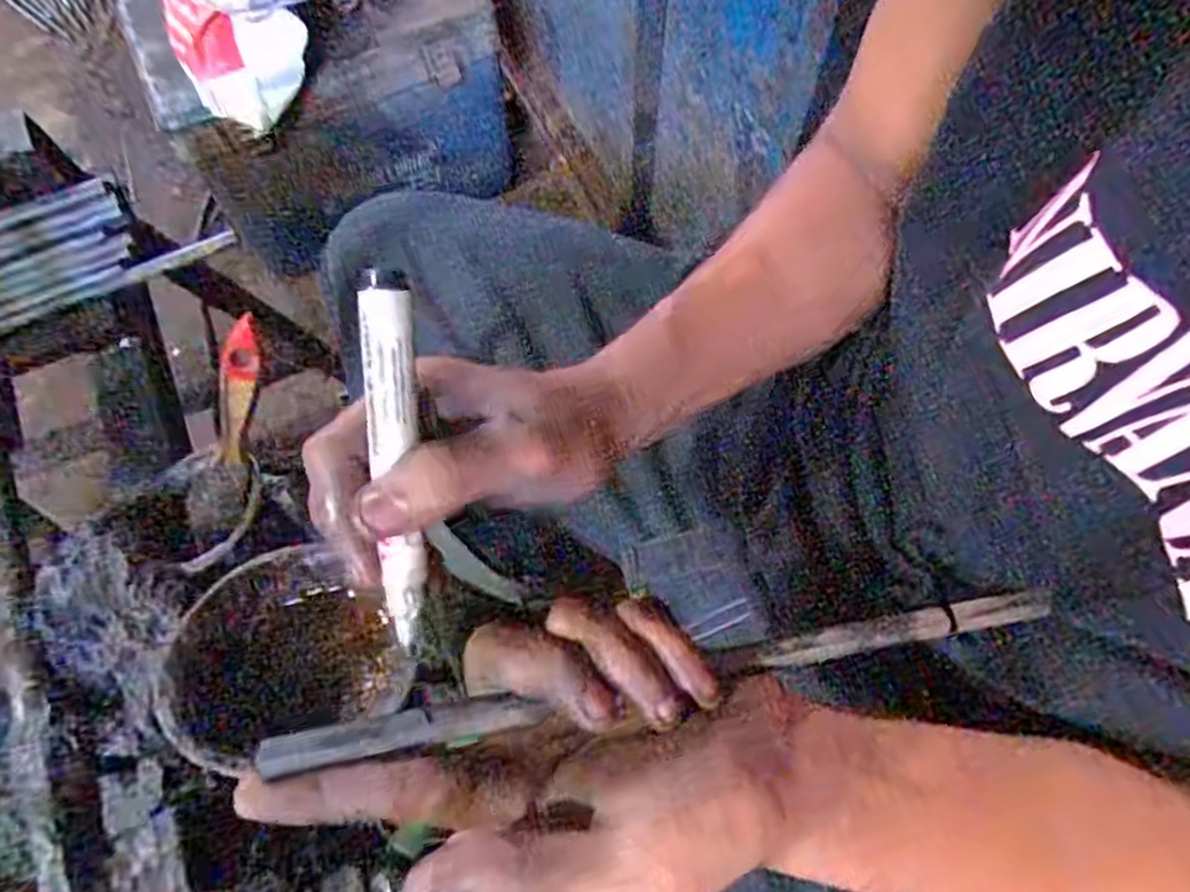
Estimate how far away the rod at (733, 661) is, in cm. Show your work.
Opposite edges: (254, 760), (1047, 604)
Real size ≈ 28.6 cm
Apparent size = √((1047 - 254)² + (760 - 604)²) = 808 px
Focal length ≈ 740 px
Distance from the camera = focal length × real size / apparent size = 740 × 28.6 / 808 = 26.2 cm
